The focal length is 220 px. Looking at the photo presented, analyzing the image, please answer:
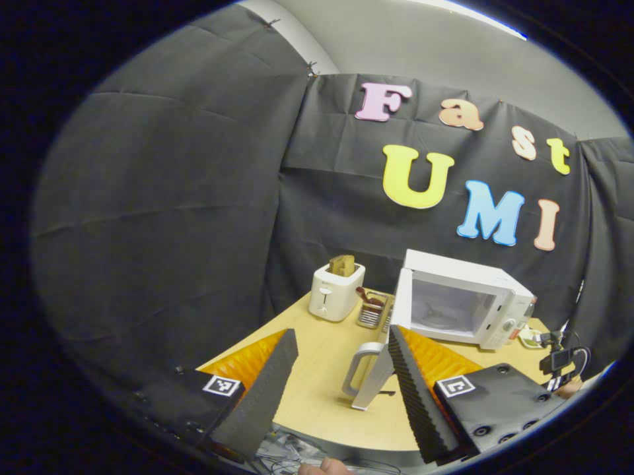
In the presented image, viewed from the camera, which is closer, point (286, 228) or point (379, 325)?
point (379, 325)

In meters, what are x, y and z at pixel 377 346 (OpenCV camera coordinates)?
(0.082, 0.179, 0.258)

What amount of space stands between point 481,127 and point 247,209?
1.299 meters

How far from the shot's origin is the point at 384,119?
2.957 ft

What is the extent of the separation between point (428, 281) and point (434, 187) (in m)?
0.592

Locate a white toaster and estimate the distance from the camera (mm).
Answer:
[335, 289], 612 mm

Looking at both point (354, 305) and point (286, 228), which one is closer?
point (354, 305)

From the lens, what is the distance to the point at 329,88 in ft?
3.216

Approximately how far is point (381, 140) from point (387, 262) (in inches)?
27.26

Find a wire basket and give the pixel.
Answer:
(374, 311)

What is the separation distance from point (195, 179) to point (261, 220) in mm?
413

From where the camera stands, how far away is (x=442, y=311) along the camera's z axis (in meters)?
0.584

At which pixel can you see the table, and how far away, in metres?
(330, 396), 0.323 metres

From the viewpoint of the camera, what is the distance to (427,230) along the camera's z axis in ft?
2.913

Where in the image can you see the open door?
(374, 369)

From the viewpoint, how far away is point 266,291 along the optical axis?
3.560ft

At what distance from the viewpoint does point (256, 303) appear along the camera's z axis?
100.2cm

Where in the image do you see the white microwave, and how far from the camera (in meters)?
(465, 300), 0.556 meters

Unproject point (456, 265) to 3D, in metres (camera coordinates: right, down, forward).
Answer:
(0.479, 0.111, 0.605)

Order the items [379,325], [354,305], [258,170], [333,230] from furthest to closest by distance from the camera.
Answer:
1. [333,230]
2. [258,170]
3. [354,305]
4. [379,325]

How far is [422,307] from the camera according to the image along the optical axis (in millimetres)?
589

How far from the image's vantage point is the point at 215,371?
0.079 metres
